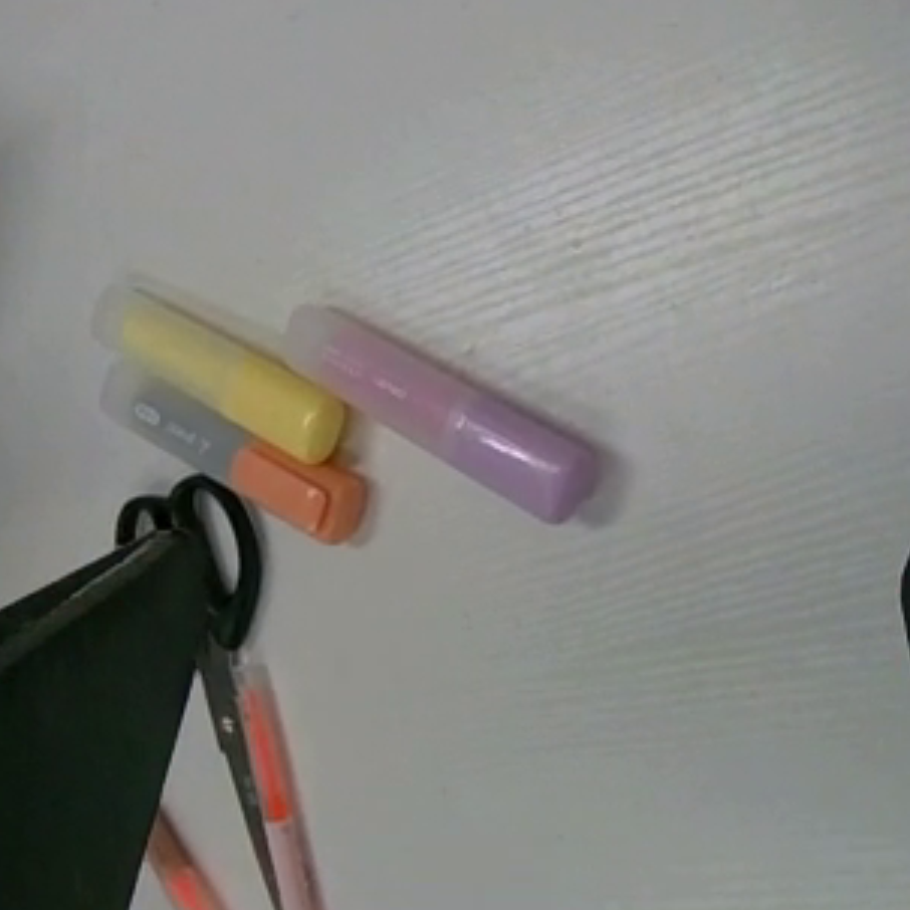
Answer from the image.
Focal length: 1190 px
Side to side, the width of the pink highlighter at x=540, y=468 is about 24 mm.
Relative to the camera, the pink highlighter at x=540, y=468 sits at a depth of 332 mm.
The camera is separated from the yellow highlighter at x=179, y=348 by 406 mm.
